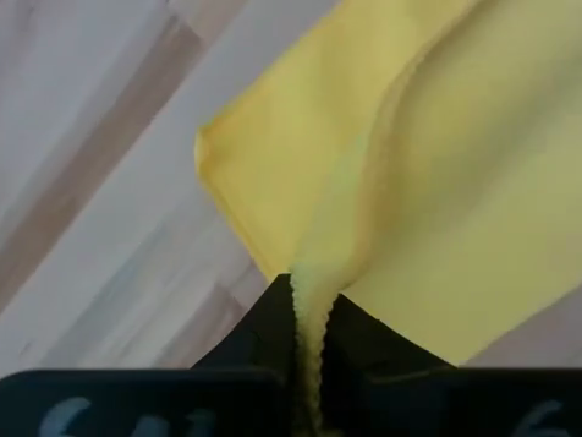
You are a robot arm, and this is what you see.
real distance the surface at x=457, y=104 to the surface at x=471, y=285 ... 75 millimetres.
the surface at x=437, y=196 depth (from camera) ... 170 millimetres.
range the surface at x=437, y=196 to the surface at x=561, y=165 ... 46 millimetres.
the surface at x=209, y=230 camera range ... 205 millimetres.
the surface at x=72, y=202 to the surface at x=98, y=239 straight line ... 28 millimetres.
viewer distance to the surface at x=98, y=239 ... 223 millimetres.
